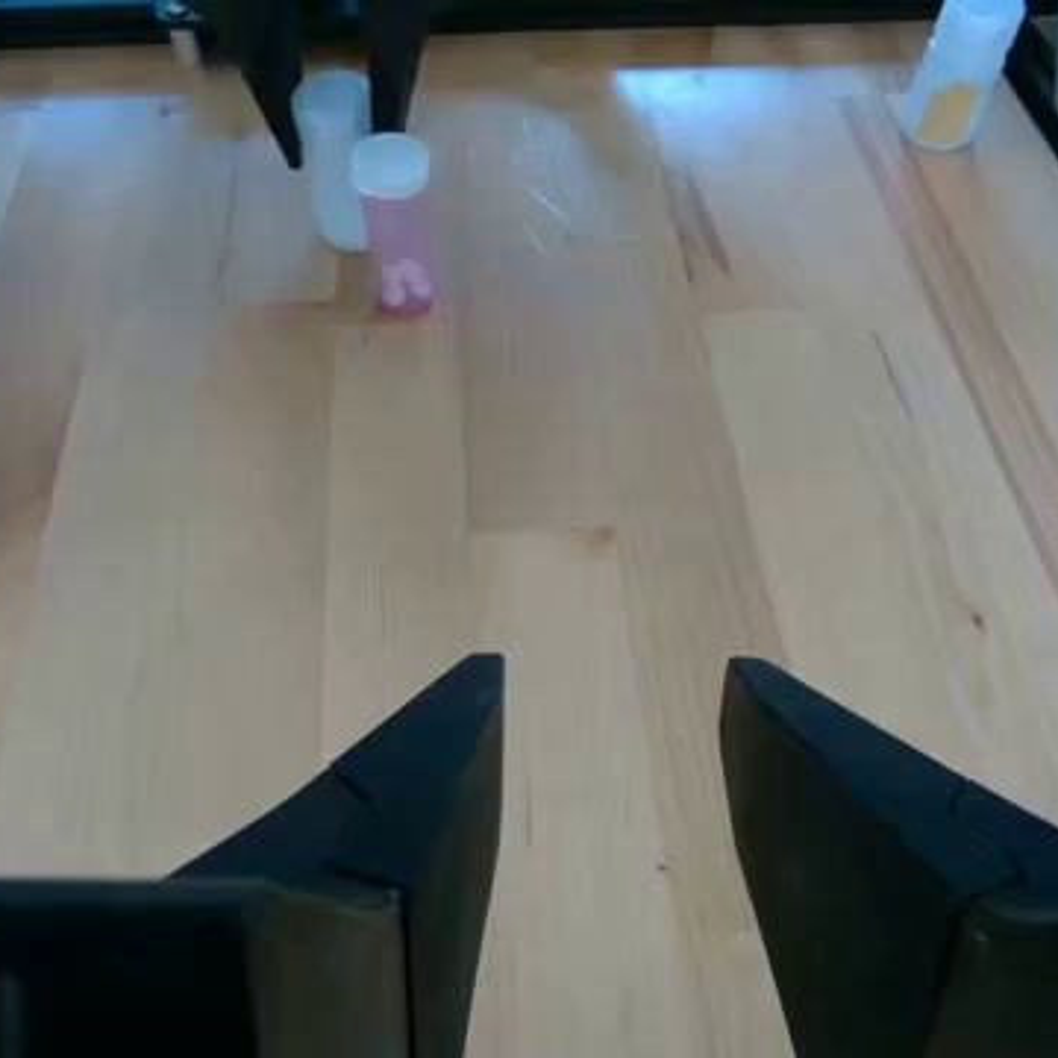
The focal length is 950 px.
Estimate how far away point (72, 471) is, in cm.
32.6
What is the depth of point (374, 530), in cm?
31.5
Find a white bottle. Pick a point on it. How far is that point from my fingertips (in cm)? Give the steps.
Where the fingertips would meet: pixel (619, 704), depth ≈ 11.0 cm
White bottle: pixel (930, 113), depth ≈ 42.2 cm
Forward = object depth − fingertip depth = 42.2 − 11.0 = 31.2 cm
Right of the fingertips ≈ 16.8 cm
Down from the fingertips ≈ -20.9 cm
Total distance = √(forward² + right² + down²) = √(31.2² + 16.8² + (-20.9)²) = 41.1 cm
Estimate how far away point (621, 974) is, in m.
0.242
